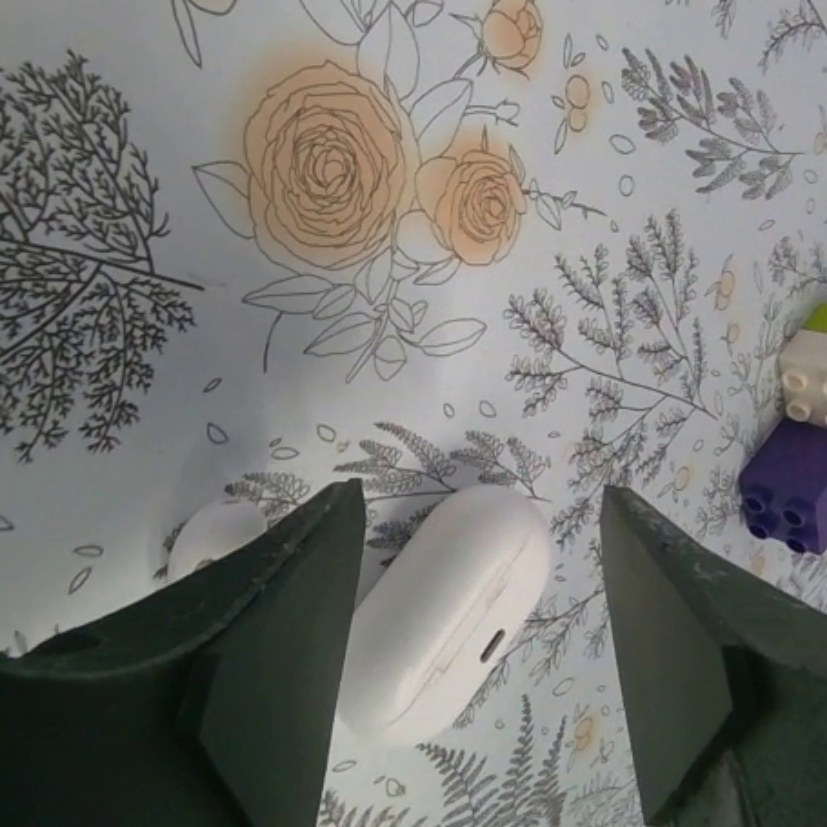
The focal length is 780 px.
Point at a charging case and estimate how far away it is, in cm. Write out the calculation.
Position in the image: (444, 609)
Endpoints: (354, 731), (530, 499)
Size in the image = √((530 - 354)² + (731 - 499)²) = 291 px
Real size ≈ 6.6 cm
Depth = focal length · real size / size in the image = 780 · 6.6 / 291 = 17.7 cm
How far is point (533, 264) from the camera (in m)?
0.199
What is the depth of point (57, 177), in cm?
12.0
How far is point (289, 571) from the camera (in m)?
0.096
